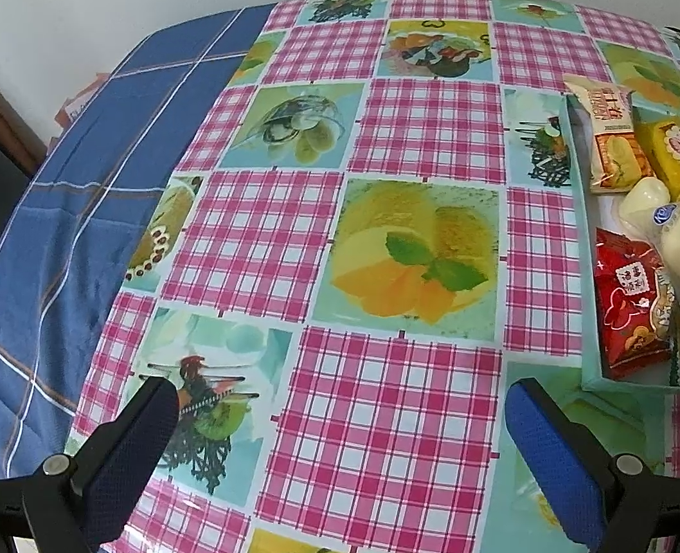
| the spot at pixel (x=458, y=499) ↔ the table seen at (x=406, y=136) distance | 10.5 inches |
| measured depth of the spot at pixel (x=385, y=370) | 8.8 inches |
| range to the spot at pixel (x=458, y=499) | 7.0 inches |
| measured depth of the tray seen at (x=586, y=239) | 8.1 inches |
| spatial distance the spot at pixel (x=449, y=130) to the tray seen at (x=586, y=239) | 5.9 inches |
